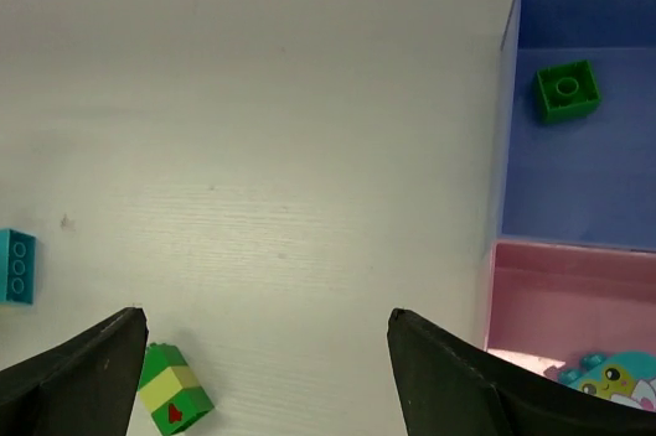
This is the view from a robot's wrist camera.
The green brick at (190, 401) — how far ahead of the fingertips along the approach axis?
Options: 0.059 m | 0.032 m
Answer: 0.059 m
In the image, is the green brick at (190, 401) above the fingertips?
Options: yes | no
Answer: no
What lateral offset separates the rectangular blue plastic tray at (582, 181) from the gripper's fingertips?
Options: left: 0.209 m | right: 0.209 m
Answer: right: 0.209 m
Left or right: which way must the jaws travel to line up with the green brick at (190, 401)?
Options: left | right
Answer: left
